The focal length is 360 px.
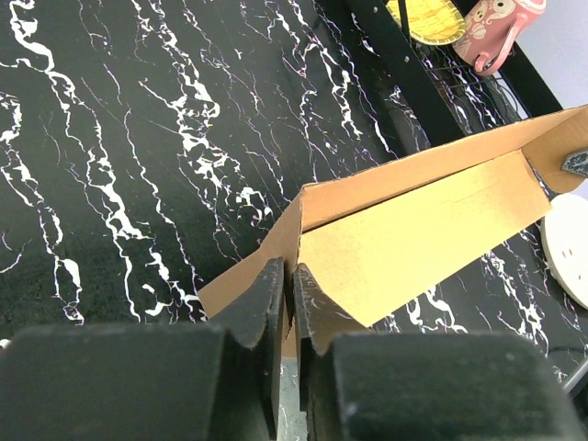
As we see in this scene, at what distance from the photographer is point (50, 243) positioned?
0.307 m

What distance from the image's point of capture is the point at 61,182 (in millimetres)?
327

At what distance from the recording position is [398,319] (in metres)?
0.419

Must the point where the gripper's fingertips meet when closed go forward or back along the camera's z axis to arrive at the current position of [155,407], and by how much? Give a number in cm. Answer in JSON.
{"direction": "back", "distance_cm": 11.4}

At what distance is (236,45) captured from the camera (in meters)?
0.461

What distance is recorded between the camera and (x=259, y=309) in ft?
0.304

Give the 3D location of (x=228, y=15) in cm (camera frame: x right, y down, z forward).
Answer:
(-8.9, -27.8, 47.3)

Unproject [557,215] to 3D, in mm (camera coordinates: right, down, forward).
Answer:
(437, -14, 591)

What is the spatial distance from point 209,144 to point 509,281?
45.3cm

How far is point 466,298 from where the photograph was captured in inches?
18.51

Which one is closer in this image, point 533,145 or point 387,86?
point 533,145

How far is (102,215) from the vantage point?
331 millimetres

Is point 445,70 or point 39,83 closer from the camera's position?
point 39,83

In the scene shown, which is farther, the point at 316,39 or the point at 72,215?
the point at 316,39

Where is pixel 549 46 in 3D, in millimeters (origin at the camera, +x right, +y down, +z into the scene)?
(458, -319, 637)

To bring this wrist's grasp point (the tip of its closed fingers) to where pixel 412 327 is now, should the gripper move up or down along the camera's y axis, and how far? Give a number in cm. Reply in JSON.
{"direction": "down", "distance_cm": 10.3}

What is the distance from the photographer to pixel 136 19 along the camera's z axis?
1.363ft

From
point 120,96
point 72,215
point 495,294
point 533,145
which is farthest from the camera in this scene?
point 495,294

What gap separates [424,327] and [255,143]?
299mm

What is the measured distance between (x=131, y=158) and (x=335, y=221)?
0.829 feet

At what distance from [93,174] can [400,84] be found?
42.6 centimetres

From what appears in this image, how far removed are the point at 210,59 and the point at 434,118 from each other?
306mm

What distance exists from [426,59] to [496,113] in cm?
16.4

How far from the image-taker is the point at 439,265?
0.752 ft

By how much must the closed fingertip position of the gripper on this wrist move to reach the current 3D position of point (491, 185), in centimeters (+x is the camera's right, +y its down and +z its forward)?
(15.2, -4.9, 12.1)

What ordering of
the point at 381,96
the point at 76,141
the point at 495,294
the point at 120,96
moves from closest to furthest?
the point at 76,141 → the point at 120,96 → the point at 495,294 → the point at 381,96

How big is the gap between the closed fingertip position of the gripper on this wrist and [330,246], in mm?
55
